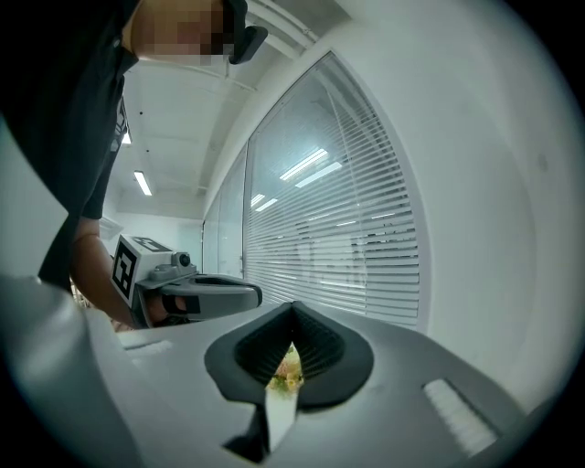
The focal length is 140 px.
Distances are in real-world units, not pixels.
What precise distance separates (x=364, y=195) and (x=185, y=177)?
505.7 centimetres

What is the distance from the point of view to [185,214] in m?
4.134

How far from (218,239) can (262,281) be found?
1.585 m

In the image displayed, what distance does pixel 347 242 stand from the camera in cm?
46.2

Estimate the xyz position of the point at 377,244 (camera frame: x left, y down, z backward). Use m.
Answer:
(-0.260, 0.034, -0.386)

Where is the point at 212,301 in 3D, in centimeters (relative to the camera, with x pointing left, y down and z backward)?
(7.8, 6.7, -11.6)

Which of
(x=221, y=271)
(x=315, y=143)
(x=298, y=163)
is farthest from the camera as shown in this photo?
(x=221, y=271)

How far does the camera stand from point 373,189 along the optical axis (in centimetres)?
40.7

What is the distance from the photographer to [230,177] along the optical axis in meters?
1.783

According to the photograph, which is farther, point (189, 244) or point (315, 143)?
point (189, 244)

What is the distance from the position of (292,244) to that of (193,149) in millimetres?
3814

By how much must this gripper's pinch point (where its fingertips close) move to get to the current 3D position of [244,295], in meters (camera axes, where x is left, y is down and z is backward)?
(0.042, 0.011, -0.023)

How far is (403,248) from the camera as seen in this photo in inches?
12.92

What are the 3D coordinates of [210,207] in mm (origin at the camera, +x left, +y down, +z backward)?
(2102, -677, -3214)

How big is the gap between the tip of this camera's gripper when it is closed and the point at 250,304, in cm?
4.8

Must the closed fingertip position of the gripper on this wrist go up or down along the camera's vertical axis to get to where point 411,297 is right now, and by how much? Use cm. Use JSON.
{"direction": "down", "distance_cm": 12.3}

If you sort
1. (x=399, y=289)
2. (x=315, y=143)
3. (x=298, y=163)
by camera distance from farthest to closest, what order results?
1. (x=298, y=163)
2. (x=315, y=143)
3. (x=399, y=289)

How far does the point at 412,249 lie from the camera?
308 millimetres

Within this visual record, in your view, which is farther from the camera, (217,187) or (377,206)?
(217,187)

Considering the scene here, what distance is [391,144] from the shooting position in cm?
34.2

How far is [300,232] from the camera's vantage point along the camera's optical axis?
64.1 centimetres

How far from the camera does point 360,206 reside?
0.439 metres

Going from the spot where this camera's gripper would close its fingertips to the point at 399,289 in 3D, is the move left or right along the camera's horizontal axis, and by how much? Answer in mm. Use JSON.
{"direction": "right", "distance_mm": 310}

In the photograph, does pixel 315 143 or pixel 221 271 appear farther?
pixel 221 271

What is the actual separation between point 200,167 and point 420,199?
4.614 meters

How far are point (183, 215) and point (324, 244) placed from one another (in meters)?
5.362
